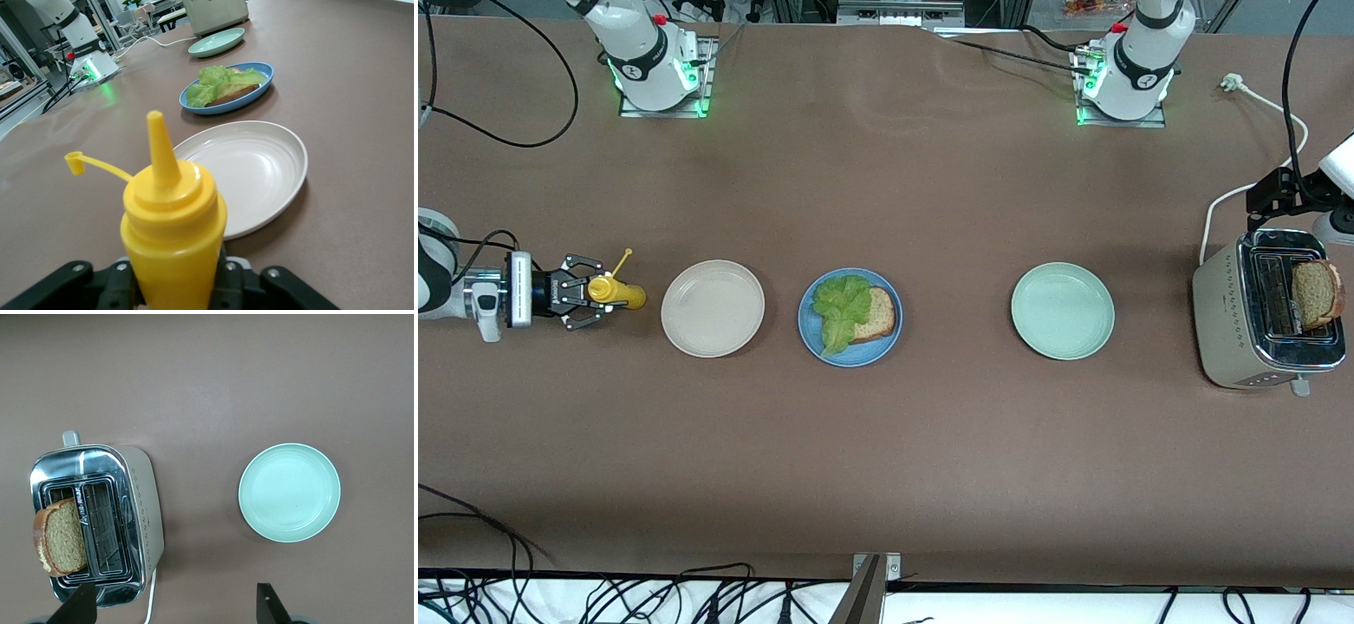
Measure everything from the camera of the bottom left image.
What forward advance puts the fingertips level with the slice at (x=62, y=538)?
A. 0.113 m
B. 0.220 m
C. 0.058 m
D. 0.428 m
B.
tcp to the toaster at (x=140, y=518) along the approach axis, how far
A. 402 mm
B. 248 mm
B.
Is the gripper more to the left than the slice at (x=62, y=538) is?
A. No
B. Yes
A.
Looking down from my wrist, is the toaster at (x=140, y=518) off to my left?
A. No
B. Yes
B.
